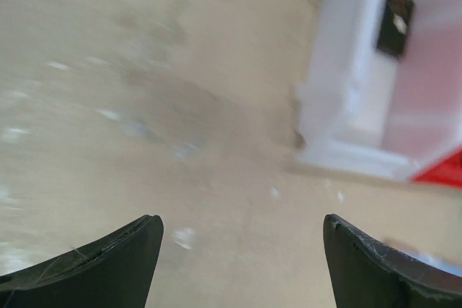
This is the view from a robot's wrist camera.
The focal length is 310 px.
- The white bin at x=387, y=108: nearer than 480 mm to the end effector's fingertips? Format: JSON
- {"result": true}
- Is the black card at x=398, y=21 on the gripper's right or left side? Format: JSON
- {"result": "right"}
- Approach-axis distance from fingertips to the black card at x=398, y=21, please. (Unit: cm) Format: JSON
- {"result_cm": 21.4}
